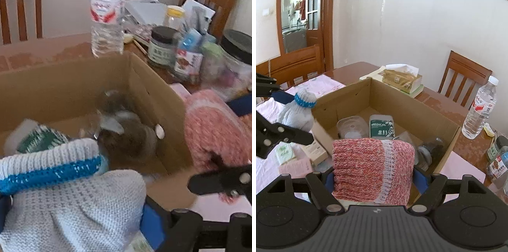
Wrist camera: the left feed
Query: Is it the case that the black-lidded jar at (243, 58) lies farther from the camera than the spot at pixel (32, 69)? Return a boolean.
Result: true
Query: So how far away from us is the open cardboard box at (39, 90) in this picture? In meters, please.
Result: Depth: 0.377 meters.
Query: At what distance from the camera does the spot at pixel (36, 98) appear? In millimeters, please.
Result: Depth: 383 millimeters.
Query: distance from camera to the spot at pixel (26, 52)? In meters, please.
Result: It's 0.602 meters away.
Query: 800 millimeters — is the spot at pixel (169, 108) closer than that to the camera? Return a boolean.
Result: true
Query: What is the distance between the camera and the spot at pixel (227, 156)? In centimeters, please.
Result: Around 17.2 centimeters.
